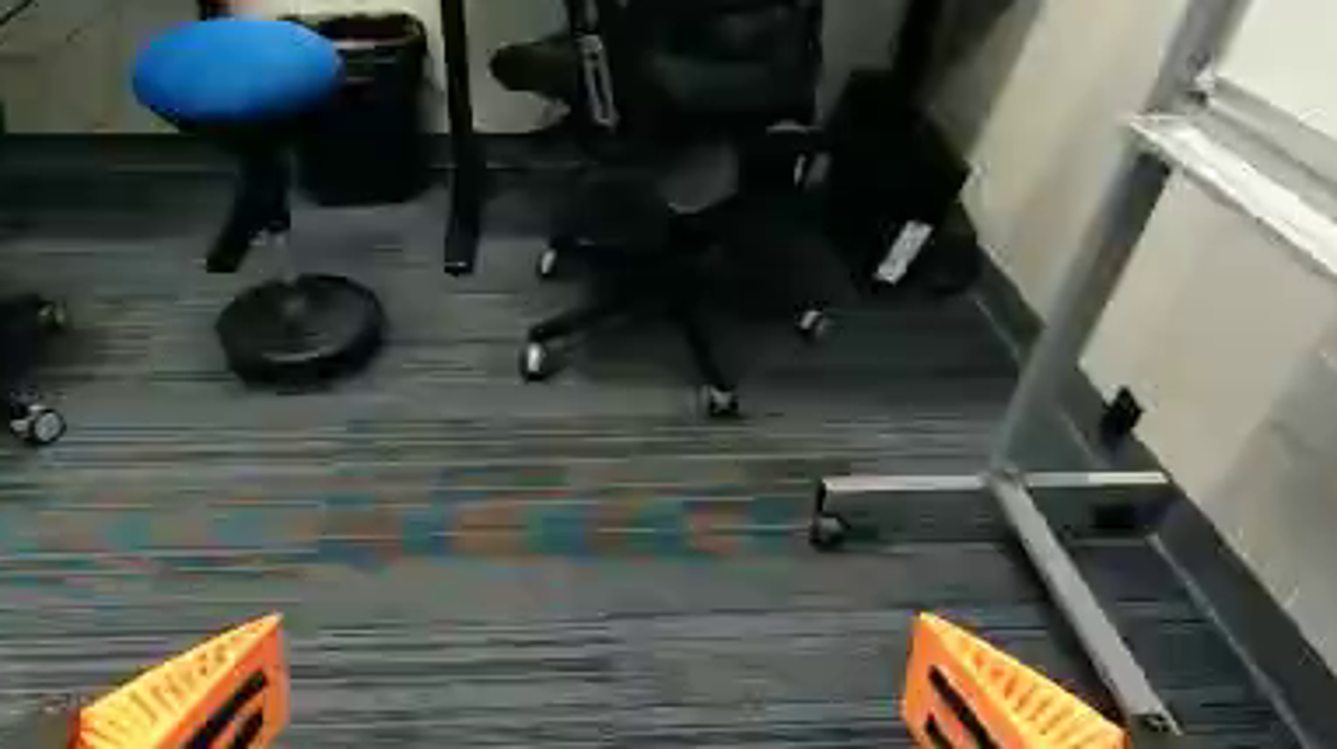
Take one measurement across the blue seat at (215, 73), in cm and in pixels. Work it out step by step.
True size ≈ 30.6 cm
Opposite edges: (134, 73), (341, 73)
Size in the image = 341 - 134 = 207 px
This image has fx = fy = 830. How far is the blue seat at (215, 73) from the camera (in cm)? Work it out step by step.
Depth = focal length * true size / size in the image = 830 * 30.6 / 207 = 122.7 cm
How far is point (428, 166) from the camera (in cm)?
233.5
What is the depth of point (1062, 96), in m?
1.587
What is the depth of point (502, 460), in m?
1.481
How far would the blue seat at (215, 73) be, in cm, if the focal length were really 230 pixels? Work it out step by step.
Depth = focal length * true size / size in the image = 230 * 30.6 / 207 = 34.0 cm
